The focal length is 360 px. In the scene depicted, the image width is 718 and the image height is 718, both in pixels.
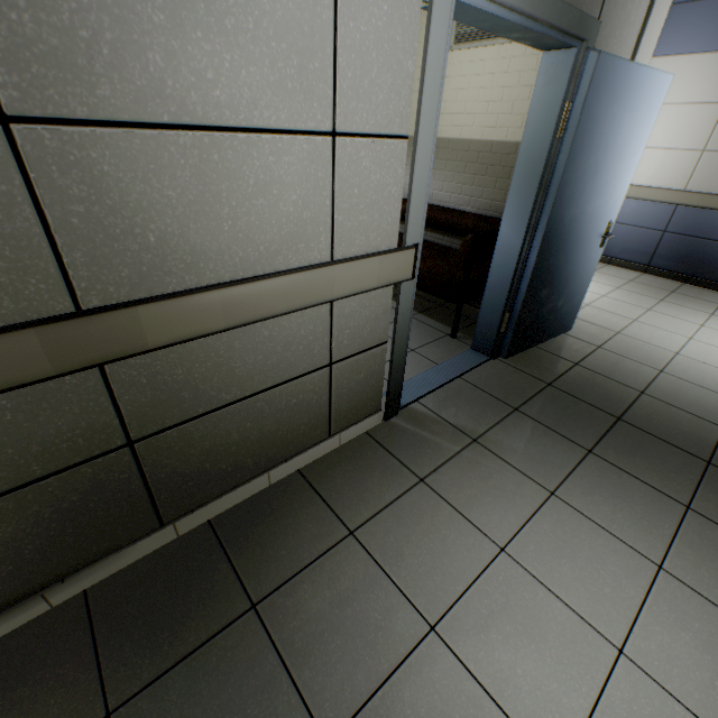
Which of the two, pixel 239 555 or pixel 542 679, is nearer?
pixel 542 679

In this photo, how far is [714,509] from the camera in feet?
6.28

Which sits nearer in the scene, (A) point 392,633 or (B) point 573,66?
(A) point 392,633

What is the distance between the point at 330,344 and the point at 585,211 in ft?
7.53

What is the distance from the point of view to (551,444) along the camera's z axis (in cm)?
227

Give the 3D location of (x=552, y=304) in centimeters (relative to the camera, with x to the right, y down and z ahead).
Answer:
(167, -47, 310)

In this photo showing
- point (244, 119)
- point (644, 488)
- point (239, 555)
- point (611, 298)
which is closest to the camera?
point (244, 119)

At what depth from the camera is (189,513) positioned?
165 cm

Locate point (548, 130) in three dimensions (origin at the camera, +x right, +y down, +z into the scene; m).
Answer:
(1.17, -1.42, 2.23)

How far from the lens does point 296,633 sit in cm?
136

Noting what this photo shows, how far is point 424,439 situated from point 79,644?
180 cm

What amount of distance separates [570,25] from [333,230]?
171 cm

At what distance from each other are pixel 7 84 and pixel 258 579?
5.68 ft

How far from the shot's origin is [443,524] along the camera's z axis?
1771 mm

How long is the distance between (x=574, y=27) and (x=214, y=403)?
8.55 ft

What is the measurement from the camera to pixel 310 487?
6.29ft

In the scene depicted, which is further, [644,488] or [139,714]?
[644,488]

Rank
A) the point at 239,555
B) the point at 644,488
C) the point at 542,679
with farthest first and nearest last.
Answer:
1. the point at 644,488
2. the point at 239,555
3. the point at 542,679

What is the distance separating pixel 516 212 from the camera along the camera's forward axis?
2527 millimetres

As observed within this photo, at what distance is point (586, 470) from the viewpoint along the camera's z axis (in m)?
2.10

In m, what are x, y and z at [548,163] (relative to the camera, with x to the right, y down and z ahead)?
(1.22, -1.26, 2.32)

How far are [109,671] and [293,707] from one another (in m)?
0.65

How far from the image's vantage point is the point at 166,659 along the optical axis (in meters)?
1.28
